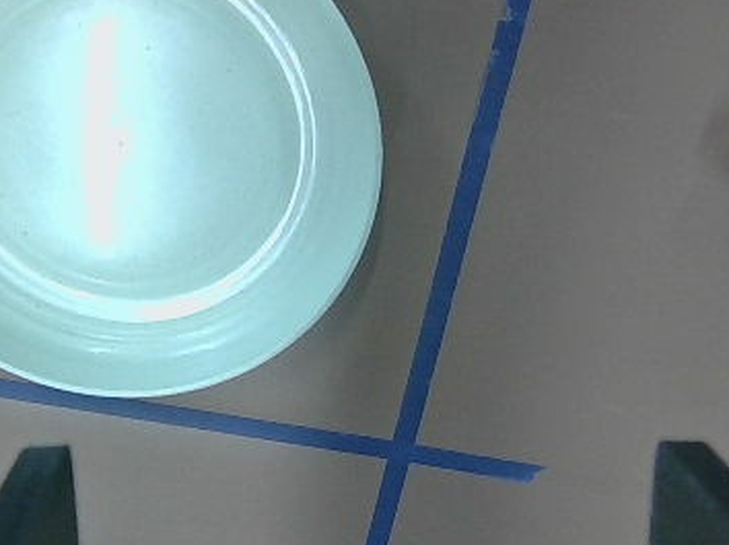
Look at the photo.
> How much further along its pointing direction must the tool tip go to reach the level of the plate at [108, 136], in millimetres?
216 millimetres
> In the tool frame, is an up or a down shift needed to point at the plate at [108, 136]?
up
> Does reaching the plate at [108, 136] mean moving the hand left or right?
left
